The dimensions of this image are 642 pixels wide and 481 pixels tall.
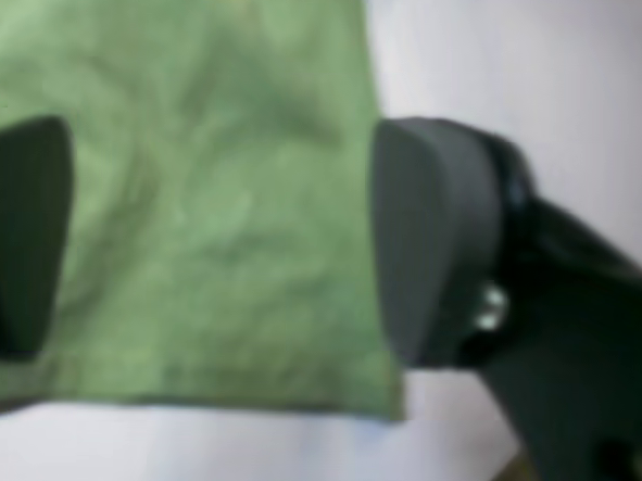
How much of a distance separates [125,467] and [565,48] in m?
0.266

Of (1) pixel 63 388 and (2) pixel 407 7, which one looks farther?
(2) pixel 407 7

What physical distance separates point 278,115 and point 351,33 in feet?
0.174

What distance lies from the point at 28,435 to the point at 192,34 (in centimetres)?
16.2

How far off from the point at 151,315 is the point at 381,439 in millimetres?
96

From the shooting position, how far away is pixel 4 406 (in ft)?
0.590

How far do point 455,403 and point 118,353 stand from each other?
5.09 inches

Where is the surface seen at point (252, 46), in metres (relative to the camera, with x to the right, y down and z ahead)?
(-0.029, -0.081, 0.240)

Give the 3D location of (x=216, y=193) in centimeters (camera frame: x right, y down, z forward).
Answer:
(-4.3, -1.9, 23.5)

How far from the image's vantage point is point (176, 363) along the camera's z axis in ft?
0.683

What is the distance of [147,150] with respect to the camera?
0.225 m

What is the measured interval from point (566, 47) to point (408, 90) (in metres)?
0.088

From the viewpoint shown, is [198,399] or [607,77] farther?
[607,77]

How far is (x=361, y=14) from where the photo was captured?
0.265m

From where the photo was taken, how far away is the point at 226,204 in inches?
9.31

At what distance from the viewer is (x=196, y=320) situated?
0.711ft

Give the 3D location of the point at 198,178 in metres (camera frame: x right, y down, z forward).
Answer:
(-0.050, -0.025, 0.233)

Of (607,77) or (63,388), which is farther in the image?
(607,77)

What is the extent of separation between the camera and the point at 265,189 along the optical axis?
0.243 m

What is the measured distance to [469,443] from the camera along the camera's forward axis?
242 millimetres

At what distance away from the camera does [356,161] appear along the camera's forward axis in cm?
25.4
